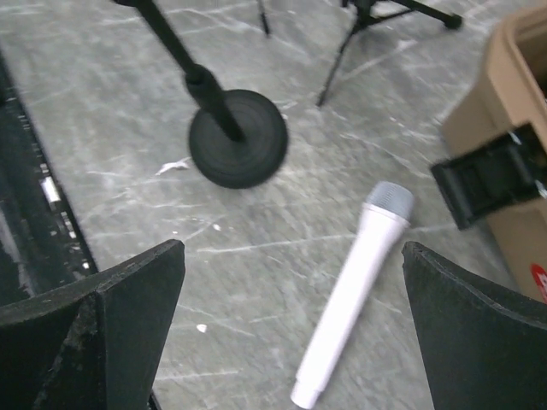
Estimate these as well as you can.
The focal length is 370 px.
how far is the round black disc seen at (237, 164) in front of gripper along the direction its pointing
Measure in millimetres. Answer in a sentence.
In the pointing direction, the distance still to close between the jaws and the round black disc seen at (237, 164) is 206 mm.
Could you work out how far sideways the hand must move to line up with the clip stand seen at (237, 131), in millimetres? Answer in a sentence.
Laterally, the clip stand seen at (237, 131) lies away from the gripper tips by 65 mm to the left.
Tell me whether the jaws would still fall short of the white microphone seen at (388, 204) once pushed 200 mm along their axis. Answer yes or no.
No.
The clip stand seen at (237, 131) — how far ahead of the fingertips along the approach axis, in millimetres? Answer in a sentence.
The approach-axis offset between the TCP and the clip stand seen at (237, 131) is 216 mm.
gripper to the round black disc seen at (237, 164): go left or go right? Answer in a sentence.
From the hand's current position, the round black disc seen at (237, 164) is to the left.
